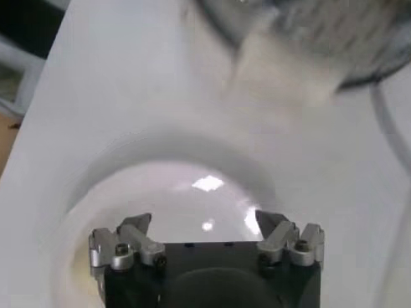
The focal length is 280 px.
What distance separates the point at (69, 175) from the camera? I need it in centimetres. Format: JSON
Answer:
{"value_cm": 38.7}
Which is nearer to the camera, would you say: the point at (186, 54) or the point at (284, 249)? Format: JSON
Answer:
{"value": "point at (284, 249)"}
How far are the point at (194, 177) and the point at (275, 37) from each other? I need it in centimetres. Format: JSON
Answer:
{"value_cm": 22.6}
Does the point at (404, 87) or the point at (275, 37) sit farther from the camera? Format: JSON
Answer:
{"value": "point at (404, 87)"}
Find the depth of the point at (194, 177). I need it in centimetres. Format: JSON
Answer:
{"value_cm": 38.5}
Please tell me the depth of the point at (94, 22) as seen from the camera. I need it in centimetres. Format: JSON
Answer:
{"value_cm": 39.9}
